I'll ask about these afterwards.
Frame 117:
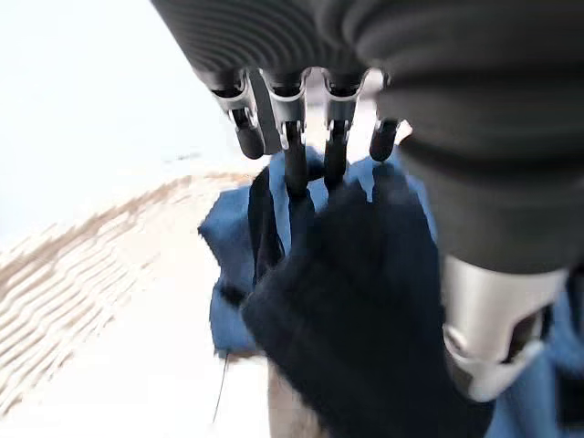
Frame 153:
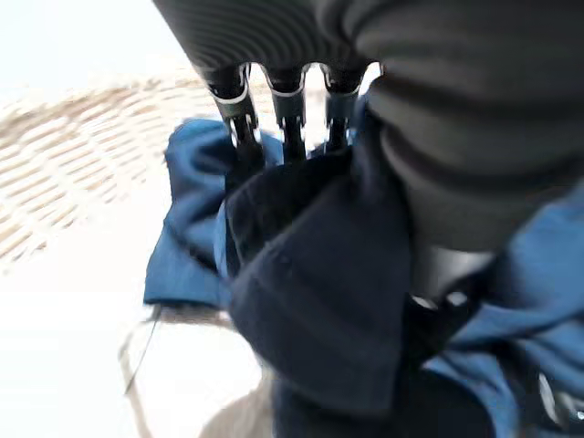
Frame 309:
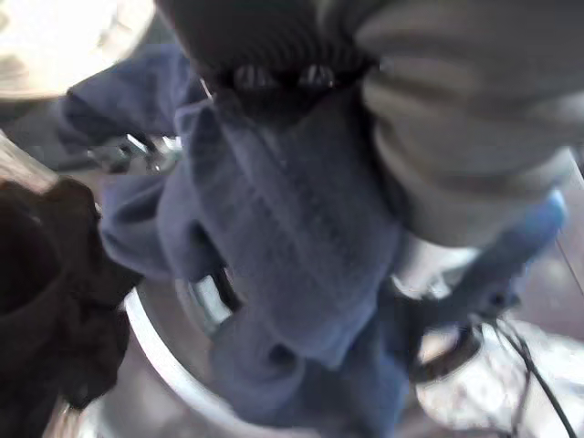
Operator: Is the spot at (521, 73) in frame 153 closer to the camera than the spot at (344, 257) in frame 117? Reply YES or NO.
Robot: YES
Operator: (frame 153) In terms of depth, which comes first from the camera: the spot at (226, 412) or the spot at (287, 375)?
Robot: the spot at (287, 375)
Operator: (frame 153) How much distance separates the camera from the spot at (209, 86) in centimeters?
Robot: 9.4 centimeters
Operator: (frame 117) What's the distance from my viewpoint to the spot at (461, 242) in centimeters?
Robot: 6.2 centimeters
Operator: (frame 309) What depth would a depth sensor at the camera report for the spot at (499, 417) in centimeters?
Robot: 21.4 centimeters
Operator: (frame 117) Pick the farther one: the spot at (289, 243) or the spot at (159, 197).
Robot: the spot at (159, 197)
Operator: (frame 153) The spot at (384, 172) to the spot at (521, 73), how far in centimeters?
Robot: 3.0 centimeters
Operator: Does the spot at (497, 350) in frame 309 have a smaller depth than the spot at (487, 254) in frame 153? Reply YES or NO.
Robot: NO
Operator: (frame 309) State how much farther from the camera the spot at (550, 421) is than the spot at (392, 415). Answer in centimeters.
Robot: 8.8 centimeters
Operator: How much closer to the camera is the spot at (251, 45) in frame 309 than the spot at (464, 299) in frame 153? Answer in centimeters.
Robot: 2.7 centimeters
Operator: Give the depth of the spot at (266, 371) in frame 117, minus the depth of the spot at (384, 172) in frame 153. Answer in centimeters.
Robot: 6.8 centimeters
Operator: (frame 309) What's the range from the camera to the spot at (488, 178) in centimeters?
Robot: 6.1 centimeters
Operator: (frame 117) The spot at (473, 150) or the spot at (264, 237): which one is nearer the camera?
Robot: the spot at (473, 150)
